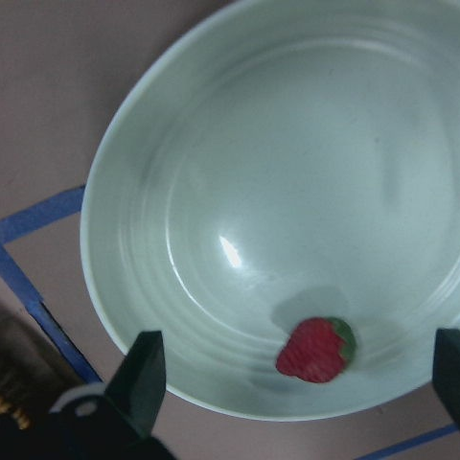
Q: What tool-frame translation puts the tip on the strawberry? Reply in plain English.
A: Estimate: 0.5 in right, 1.2 in down and 2.1 in forward.
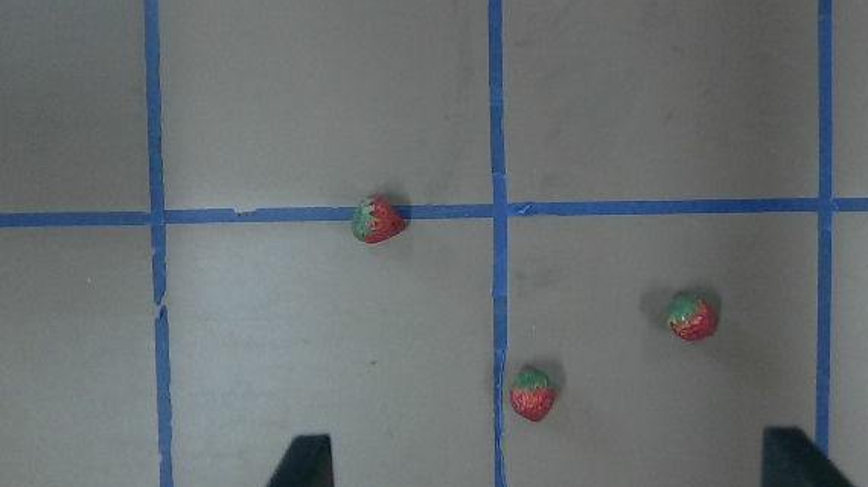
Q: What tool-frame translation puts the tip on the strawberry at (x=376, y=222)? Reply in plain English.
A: Estimate: 3.6 in left, 0.2 in up and 12.7 in forward.
